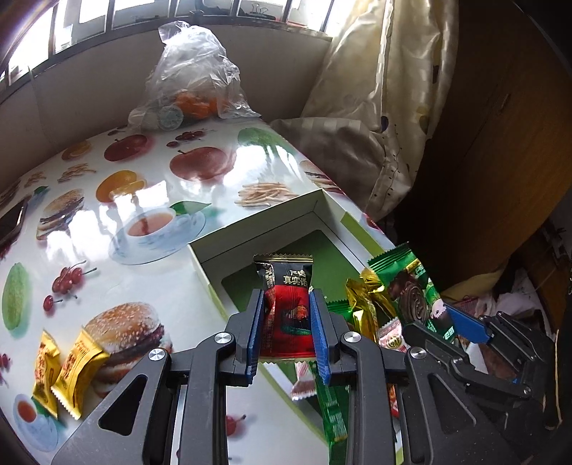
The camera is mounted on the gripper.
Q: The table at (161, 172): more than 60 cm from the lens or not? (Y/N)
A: N
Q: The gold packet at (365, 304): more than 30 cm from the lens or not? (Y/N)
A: N
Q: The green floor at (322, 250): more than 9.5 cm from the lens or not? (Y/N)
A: Y
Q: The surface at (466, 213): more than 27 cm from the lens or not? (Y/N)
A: Y
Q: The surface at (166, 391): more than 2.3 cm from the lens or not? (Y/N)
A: Y
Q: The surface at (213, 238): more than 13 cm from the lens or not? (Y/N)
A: Y
